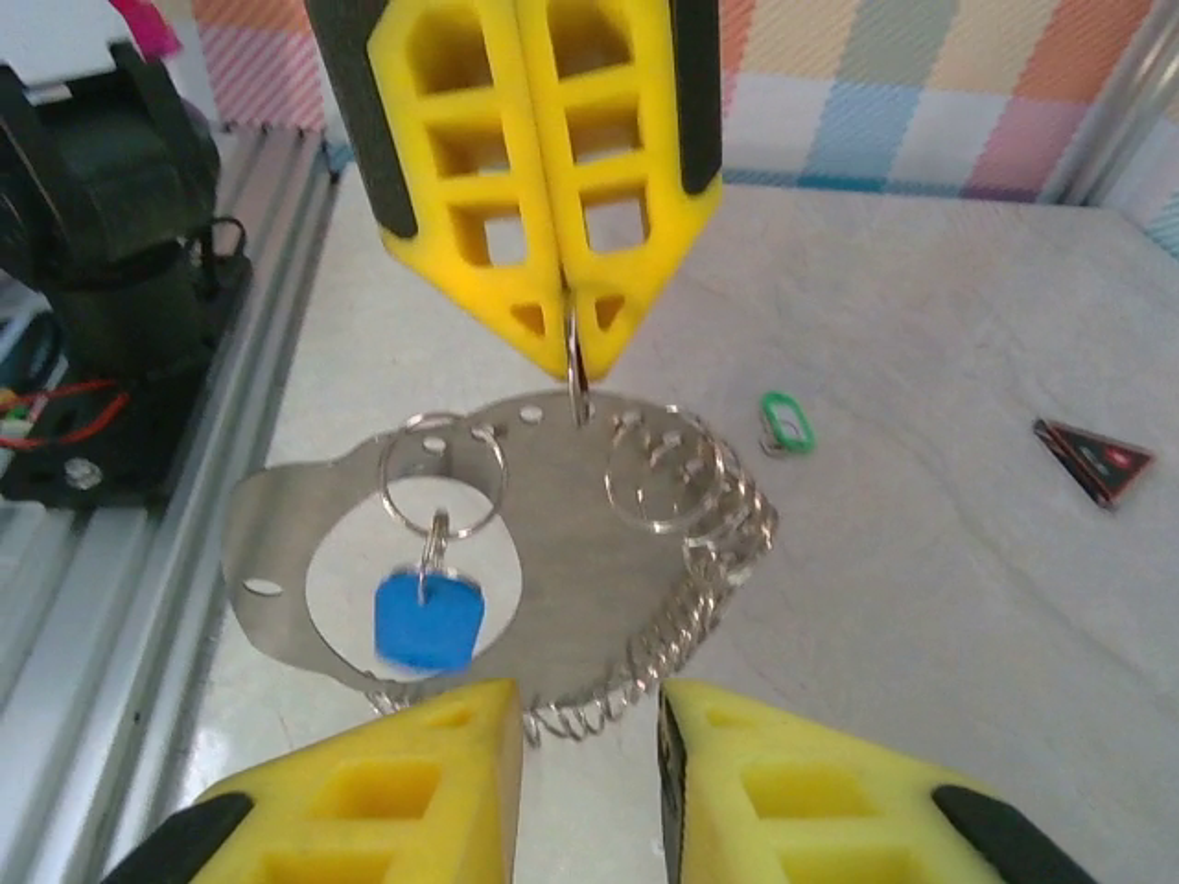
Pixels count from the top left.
Question: Give your best guess for how wide the green tag at x=789, y=426 is.
Answer: 2.7 centimeters

Question: Find the depth of the green tag at x=789, y=426.
Answer: 40.5 centimeters

Question: Between the green tag at x=789, y=426 and the triangle at x=1097, y=457, what's the distance?
Answer: 17.8 centimeters

